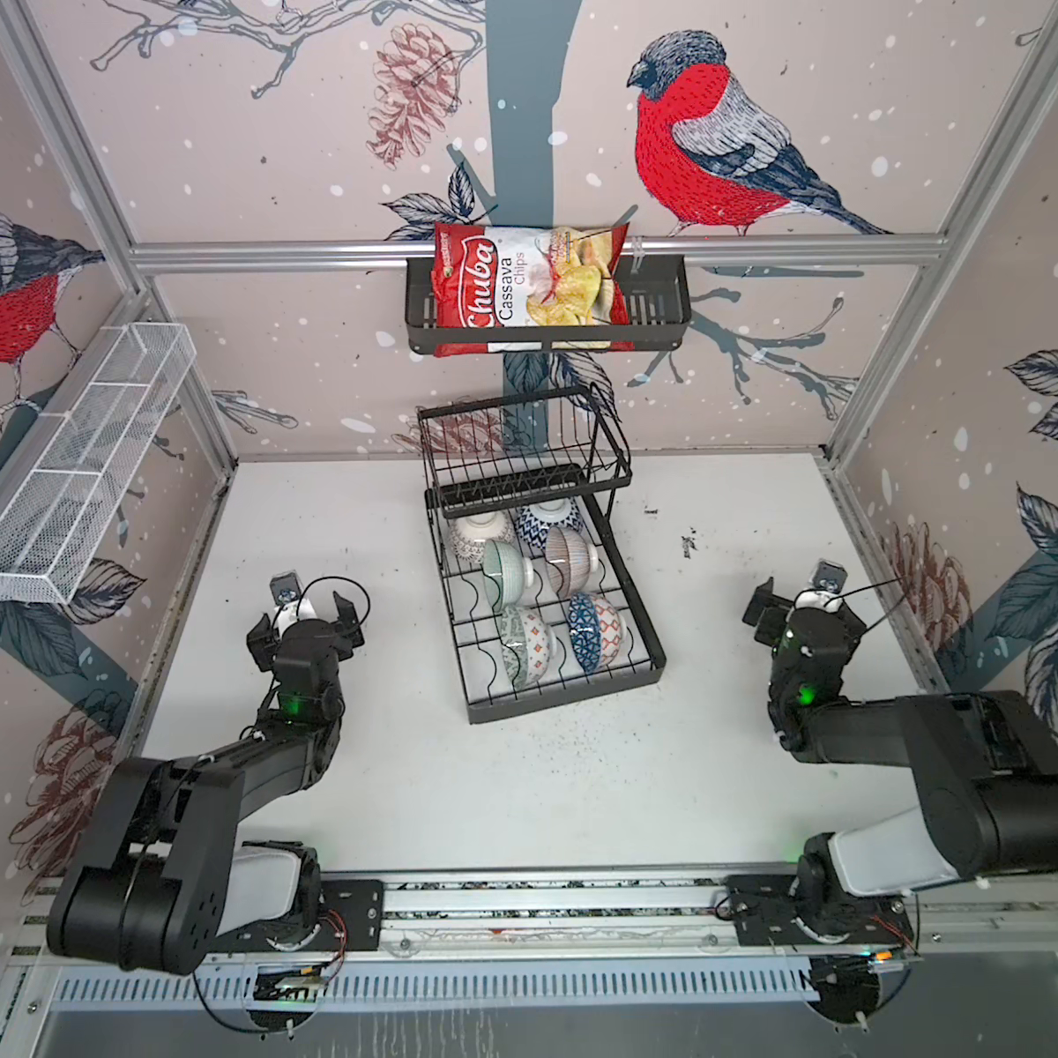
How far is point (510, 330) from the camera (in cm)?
89.6
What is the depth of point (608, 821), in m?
0.83
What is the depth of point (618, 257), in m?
0.90
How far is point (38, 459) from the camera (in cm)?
73.0
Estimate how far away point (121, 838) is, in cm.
44.1
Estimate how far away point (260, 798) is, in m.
0.56
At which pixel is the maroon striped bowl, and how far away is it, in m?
(570, 562), 0.951 m
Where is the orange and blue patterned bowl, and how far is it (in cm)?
(536, 520), 104.7 cm
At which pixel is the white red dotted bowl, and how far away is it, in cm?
(472, 534), 103.5 cm
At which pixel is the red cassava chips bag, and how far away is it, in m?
(487, 275), 0.888 m
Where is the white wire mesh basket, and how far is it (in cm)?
(32, 547), 70.9 cm
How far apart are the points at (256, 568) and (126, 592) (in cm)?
19.1
